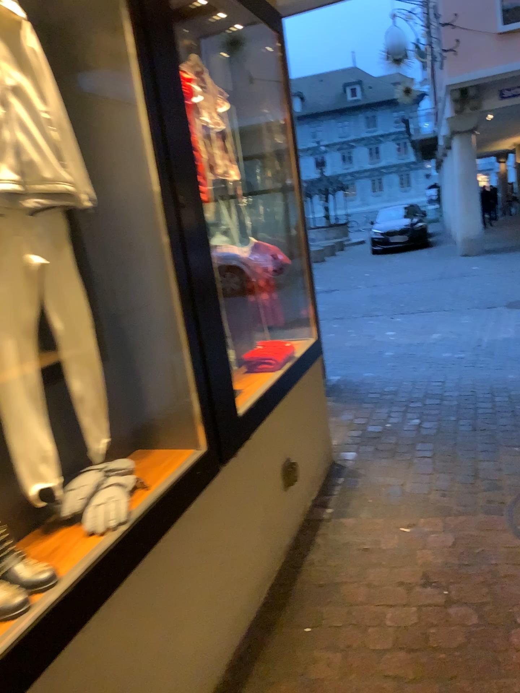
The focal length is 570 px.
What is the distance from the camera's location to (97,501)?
4.52ft

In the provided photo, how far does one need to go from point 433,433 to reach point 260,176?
207 cm

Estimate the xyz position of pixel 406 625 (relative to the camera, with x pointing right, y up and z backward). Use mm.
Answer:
(465, -903, -1804)

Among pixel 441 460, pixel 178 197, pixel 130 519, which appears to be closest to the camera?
pixel 130 519

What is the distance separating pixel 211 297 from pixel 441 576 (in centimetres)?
126

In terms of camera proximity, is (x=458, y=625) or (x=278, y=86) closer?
(x=458, y=625)

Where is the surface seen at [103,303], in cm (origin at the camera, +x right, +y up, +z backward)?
(-43, 10, -159)

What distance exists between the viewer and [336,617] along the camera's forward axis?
1.88m

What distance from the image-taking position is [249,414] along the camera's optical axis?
198cm

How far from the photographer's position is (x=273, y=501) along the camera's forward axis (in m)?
2.18

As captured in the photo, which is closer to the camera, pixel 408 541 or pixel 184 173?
pixel 184 173

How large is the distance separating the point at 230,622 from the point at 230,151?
1.86 m

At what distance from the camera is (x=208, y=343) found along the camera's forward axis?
1755 millimetres

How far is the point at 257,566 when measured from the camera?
2.01 meters

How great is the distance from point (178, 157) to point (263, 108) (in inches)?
96.1

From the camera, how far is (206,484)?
1.72 metres

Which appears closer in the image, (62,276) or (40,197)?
(40,197)

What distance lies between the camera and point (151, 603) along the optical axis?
137cm

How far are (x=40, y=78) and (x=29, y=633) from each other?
1221 millimetres

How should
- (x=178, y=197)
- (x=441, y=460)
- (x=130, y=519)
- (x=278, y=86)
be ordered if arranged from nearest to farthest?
1. (x=130, y=519)
2. (x=178, y=197)
3. (x=441, y=460)
4. (x=278, y=86)

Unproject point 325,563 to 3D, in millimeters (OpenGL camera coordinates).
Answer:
(254, -860, -2195)

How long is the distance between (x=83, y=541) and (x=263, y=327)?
1775 millimetres

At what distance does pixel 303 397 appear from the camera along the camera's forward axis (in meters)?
2.52
